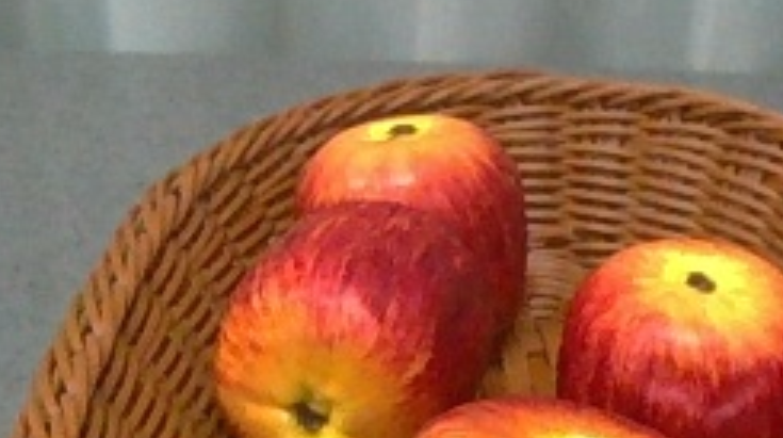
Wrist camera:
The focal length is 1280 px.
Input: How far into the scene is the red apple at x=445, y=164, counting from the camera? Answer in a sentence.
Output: Its depth is about 14.1 inches.
